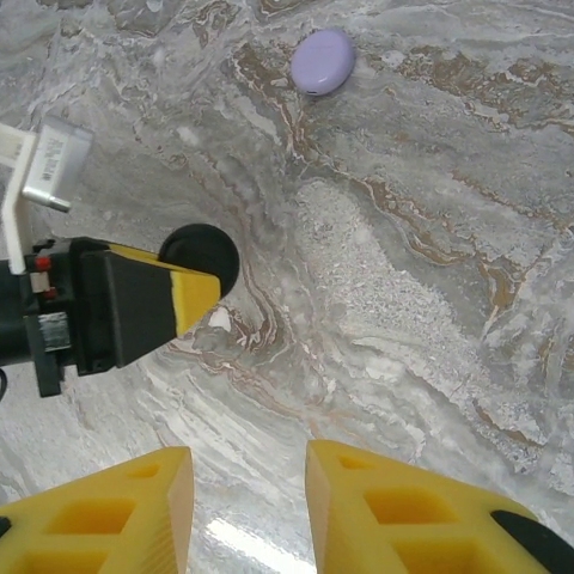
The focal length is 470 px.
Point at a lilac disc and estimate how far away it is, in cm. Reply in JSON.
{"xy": [322, 60], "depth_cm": 35.1}
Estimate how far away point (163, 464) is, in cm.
8.0
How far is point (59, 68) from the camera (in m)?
0.57
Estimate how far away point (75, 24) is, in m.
0.57
